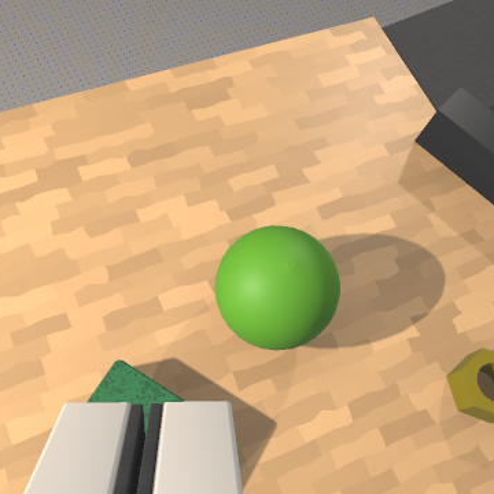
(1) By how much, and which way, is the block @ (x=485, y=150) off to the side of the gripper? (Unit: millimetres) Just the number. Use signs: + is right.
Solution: +201
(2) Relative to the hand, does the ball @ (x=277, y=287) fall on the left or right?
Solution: right
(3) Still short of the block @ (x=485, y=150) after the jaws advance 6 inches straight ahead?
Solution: Yes.
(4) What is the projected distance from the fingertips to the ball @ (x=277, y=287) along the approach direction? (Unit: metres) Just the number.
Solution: 0.22
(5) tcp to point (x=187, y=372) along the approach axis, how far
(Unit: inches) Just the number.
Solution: 9
